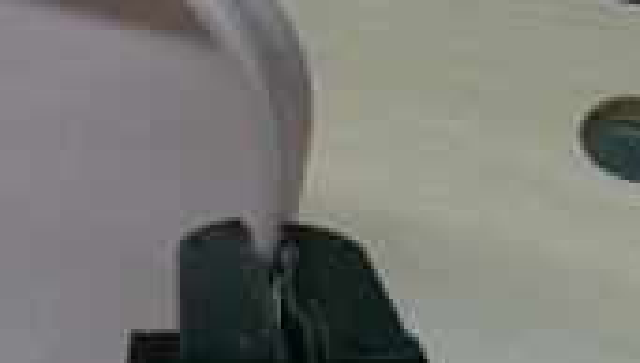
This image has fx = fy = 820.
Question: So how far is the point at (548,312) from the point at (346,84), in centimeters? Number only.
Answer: 15.0

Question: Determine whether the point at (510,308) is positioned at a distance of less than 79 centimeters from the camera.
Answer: yes

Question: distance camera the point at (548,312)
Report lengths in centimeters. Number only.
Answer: 34.4

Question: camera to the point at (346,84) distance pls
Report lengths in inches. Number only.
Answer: 16.6

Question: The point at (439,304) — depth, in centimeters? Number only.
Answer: 34.8

